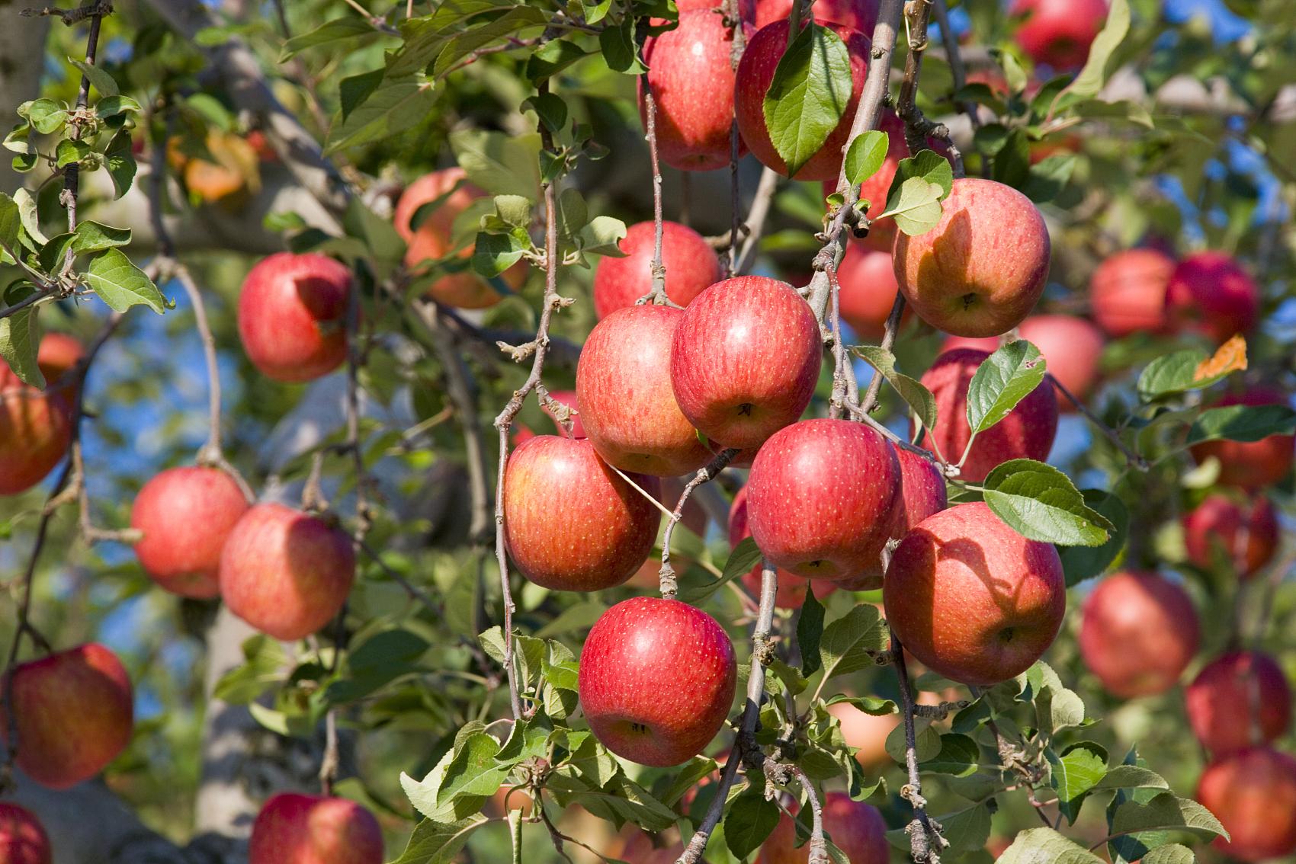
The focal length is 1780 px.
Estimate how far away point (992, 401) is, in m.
0.83
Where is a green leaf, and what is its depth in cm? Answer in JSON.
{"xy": [807, 94], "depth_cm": 86.2}
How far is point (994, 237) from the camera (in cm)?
86.6
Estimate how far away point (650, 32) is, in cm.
95.9
